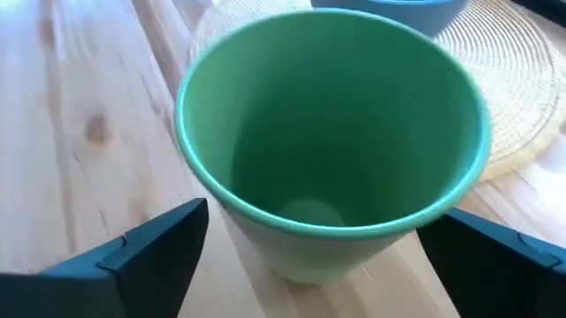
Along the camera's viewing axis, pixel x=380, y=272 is 166 mm out.
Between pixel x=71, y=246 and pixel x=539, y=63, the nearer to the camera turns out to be pixel x=71, y=246.
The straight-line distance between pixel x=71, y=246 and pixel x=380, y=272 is 187 mm.
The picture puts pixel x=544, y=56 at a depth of 275 mm.
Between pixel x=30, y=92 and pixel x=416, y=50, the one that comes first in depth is pixel x=416, y=50.
